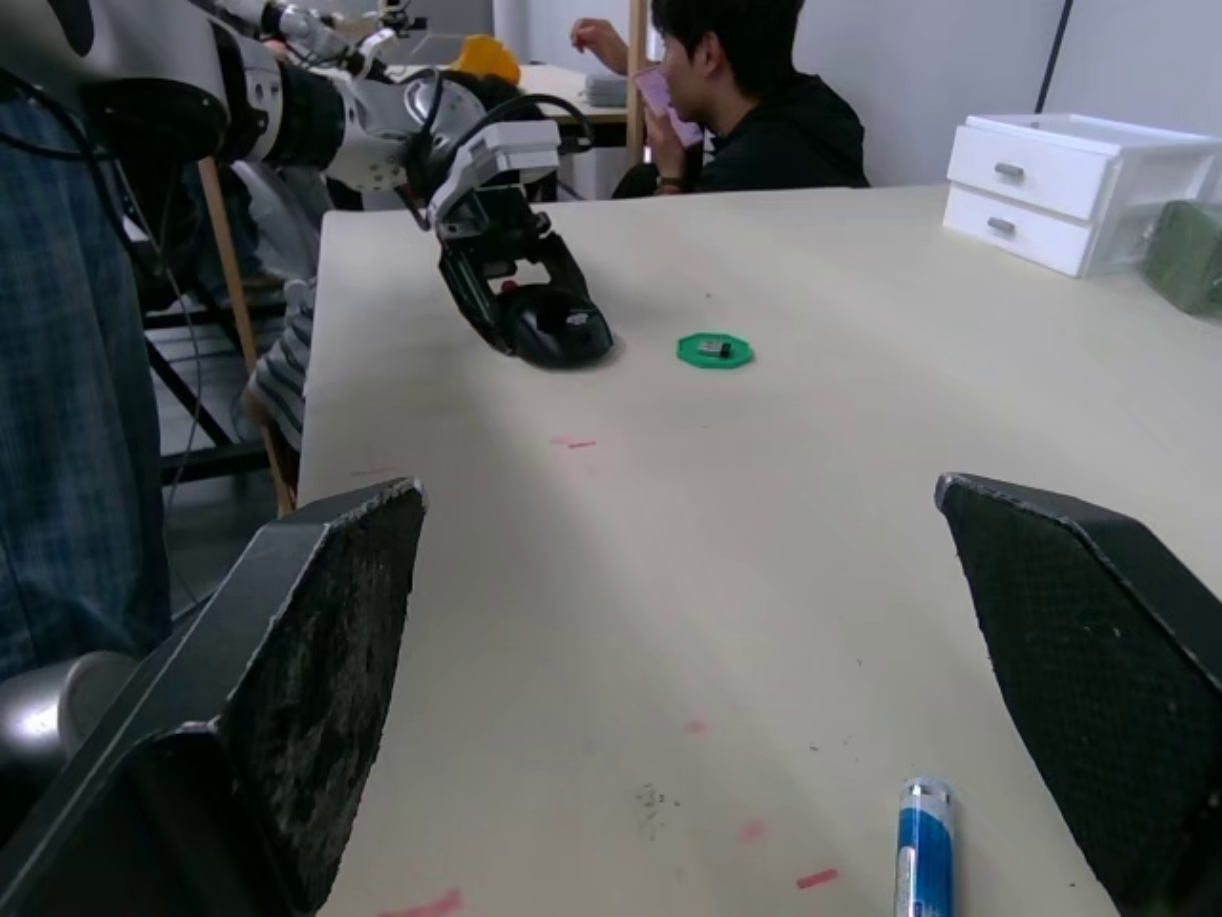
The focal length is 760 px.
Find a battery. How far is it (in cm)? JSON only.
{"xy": [919, 839], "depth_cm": 19.5}
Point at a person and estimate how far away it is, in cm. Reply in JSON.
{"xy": [745, 106], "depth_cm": 113.1}
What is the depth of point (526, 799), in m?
0.205
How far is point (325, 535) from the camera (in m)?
0.071
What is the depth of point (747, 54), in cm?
106.6
